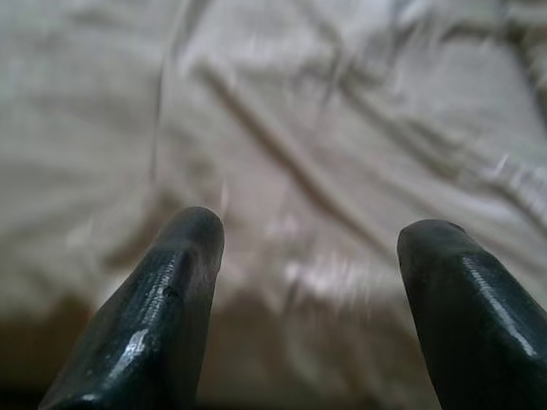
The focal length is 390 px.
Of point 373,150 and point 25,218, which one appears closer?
point 25,218

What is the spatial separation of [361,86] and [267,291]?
0.698 feet

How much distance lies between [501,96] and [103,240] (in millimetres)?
384

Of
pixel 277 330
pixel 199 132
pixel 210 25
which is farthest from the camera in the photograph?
pixel 210 25

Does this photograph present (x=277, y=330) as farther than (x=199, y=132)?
No

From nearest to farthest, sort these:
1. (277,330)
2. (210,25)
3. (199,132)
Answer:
(277,330)
(199,132)
(210,25)

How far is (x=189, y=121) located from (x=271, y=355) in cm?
18.1

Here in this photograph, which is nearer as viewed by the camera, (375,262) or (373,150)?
(375,262)

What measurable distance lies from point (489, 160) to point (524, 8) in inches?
8.77

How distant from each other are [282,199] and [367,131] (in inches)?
4.18

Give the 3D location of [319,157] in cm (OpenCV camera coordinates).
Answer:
(3.5, -3.6, 29.0)

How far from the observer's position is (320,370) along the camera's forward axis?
0.790 feet

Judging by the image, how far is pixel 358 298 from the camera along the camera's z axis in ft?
0.800

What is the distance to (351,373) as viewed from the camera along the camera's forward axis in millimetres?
243

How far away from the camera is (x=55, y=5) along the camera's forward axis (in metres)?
0.349

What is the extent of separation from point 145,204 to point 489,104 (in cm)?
33.0

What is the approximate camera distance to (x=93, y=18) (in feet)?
1.130

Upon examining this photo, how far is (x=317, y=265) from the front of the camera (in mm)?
250

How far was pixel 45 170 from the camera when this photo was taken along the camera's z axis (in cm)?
26.0

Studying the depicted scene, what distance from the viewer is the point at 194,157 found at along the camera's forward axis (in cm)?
27.8

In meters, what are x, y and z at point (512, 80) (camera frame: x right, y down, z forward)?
(0.250, -0.130, 0.388)

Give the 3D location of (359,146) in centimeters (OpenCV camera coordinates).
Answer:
(7.1, -4.8, 30.9)

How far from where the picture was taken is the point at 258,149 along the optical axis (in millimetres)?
288
